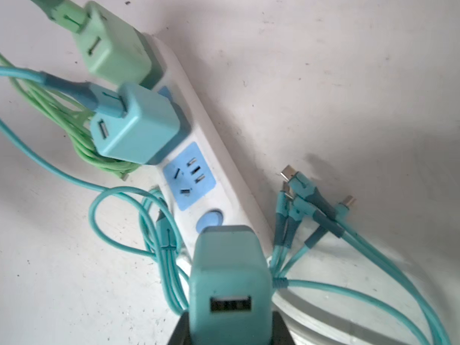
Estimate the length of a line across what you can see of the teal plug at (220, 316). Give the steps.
True size: about 2.5 cm
Edges: (189, 316), (272, 317)
Apparent size = sqrt((272 - 189)^2 + (317 - 316)^2) = 83 px
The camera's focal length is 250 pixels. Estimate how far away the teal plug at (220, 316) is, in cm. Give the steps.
Depth = focal length * true size / apparent size = 250 * 2.5 / 83 = 7.5 cm
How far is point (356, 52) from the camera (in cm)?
15.7
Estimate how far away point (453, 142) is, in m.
0.136
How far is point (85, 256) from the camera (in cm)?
25.8
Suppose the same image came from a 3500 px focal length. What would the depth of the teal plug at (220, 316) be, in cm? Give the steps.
Depth = focal length * true size / apparent size = 3500 * 2.5 / 83 = 105.4 cm
